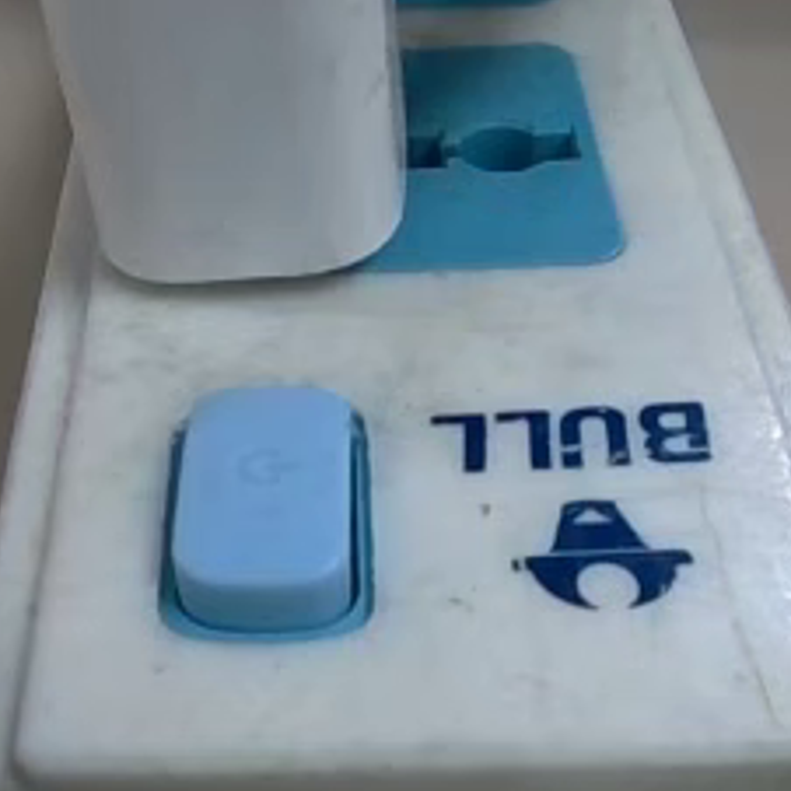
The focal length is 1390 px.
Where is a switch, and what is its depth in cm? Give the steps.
Location: (267, 456)
Endpoints: (173, 511), (355, 511)
Size in pixels = 355 - 173 = 182 px
Physical size ~ 1.1 cm
Depth = focal length * physical size / size in pixels = 1390 * 1.1 / 182 = 8.4 cm
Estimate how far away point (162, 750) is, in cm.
7.8
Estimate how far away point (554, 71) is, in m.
0.123
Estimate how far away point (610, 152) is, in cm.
11.5
